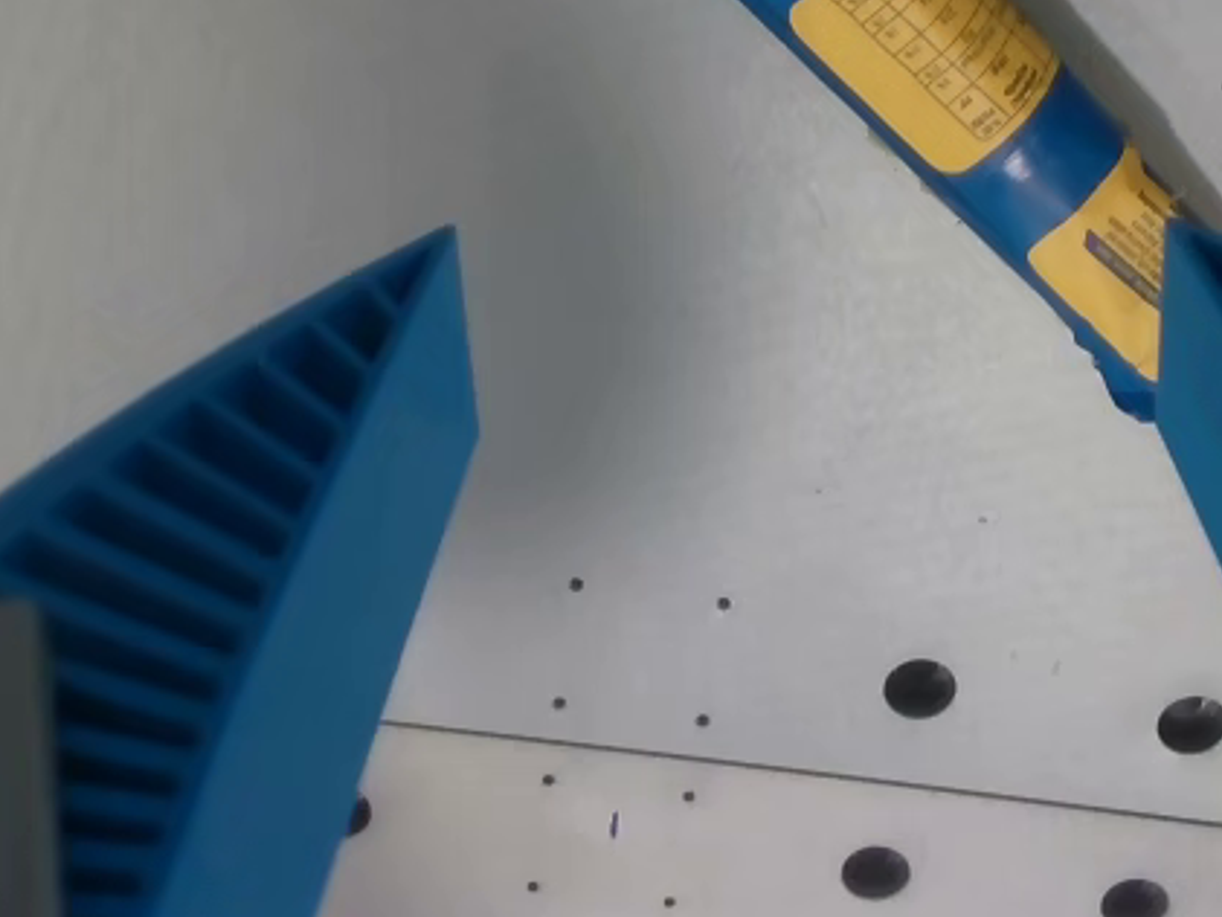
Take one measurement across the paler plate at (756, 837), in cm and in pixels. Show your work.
Actual span ≈ 21.2 cm
Opposite edges: (372, 825), (1214, 825)
Span in the image = 1214 - 372 = 842 px
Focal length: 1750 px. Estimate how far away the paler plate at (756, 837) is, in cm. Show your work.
Distance from the camera = focal length · actual span / span in the image = 1750 · 21.2 / 842 = 44.1 cm
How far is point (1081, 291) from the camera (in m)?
0.35
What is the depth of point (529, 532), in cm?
40.7
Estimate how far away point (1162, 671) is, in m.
0.43
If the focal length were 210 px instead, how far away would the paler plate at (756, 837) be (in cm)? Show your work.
Distance from the camera = focal length · actual span / span in the image = 210 · 21.2 / 842 = 5.3 cm
